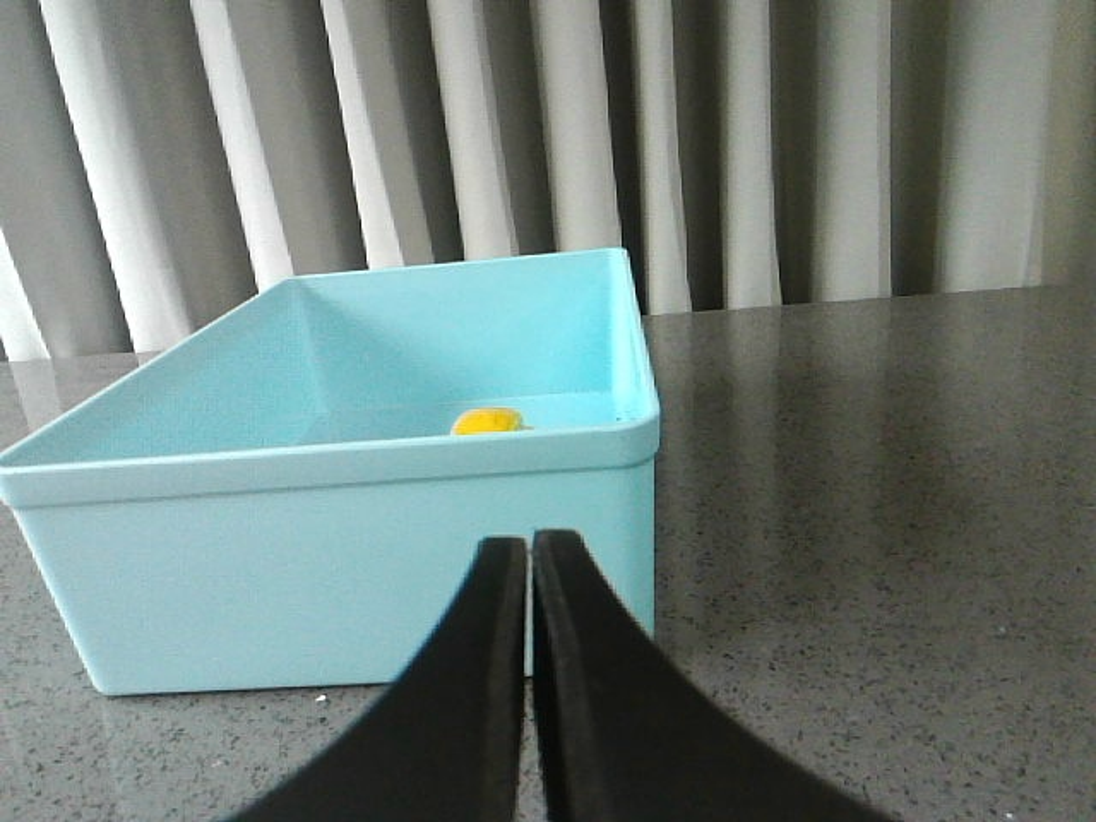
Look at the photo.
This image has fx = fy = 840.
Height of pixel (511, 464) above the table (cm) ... 9.6
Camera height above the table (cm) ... 21.3
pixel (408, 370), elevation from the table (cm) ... 3.3
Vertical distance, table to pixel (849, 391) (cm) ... 0.0
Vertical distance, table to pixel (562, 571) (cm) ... 15.9
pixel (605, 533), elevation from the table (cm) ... 6.7
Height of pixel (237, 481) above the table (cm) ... 9.7
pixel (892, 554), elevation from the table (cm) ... 0.0
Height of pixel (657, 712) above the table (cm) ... 16.2
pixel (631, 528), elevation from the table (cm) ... 6.8
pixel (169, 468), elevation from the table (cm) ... 10.4
